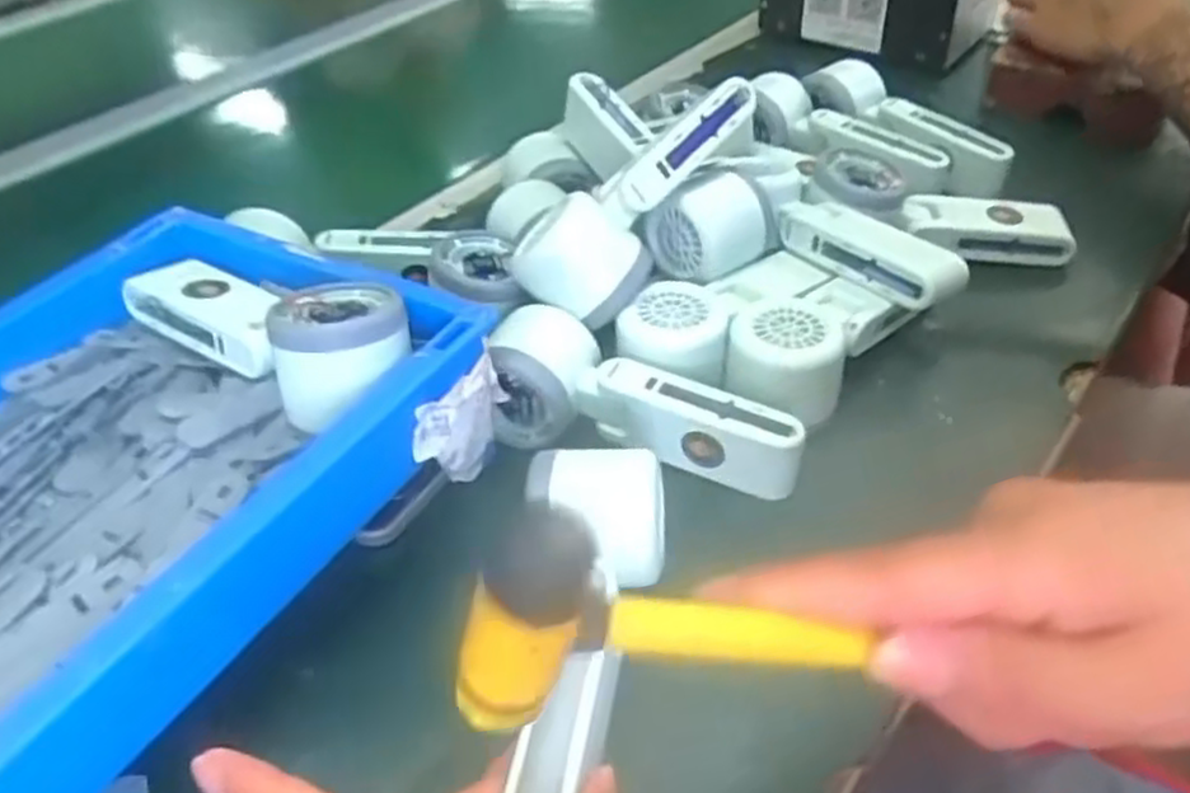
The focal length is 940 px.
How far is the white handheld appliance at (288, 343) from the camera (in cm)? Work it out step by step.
Edges: (123, 303), (410, 342)
Physical size ≈ 13.5 cm
Apparent size = √((410 - 123)² + (342 - 303)²) = 290 px
Distance from the camera = focal length · physical size / apparent size = 940 · 13.5 / 290 = 43.8 cm
